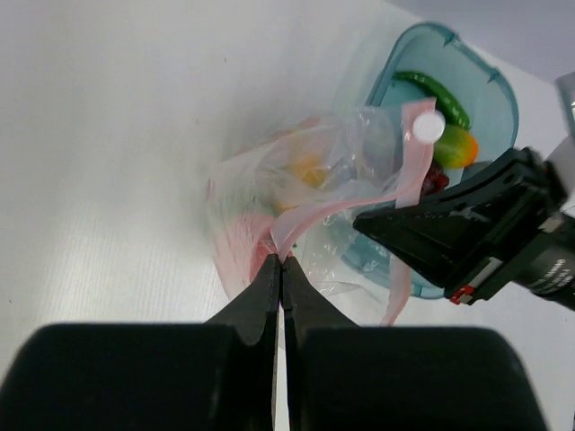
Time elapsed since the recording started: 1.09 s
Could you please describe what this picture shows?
A clear bag with a pink edge lies on a white surface beside a teal container holding colorful produce-like items, with a black robotic gripper at the right and dark gripper fingers at the bottom.
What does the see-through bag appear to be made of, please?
Clear plastic
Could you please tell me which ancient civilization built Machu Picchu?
The Inca
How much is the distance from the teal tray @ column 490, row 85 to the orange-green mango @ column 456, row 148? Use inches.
Approx. 5.2 inches.
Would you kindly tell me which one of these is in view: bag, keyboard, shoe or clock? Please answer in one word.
Bag
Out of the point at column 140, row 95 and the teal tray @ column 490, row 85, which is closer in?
The point at column 140, row 95.
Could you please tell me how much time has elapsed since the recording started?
1.09 s
